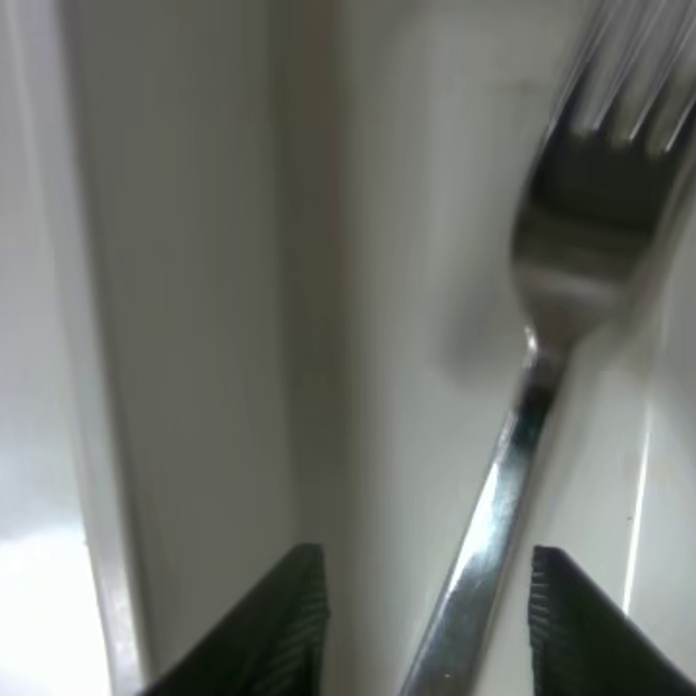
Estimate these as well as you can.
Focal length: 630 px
The metal fork lies to the gripper's right.
In the wrist camera image, pointing straight at the metal fork requires the gripper to move up.
The approach-axis offset between the TCP and the metal fork is 4.6 centimetres.
